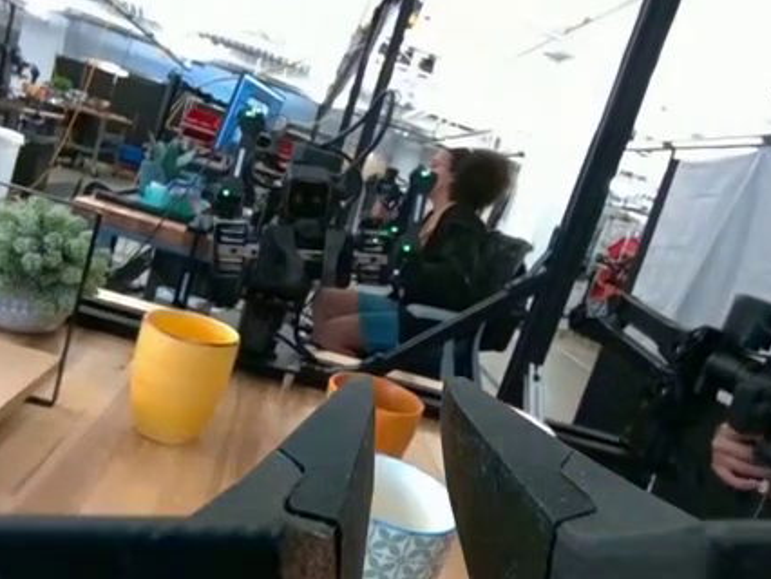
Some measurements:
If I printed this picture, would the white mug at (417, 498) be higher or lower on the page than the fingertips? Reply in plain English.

The white mug at (417, 498) is lower in the picture.

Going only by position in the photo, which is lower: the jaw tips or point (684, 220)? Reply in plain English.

The jaw tips are lower in the photo.

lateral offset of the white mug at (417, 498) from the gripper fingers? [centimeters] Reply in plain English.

Lining my fingers up with the white mug at (417, 498) takes a sideways move of 2.3 cm to the right.

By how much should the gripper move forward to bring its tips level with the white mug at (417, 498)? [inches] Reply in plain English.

Counting only the direction the gripper points, the white mug at (417, 498) is ahead of the jaw tips by 8.1 in.

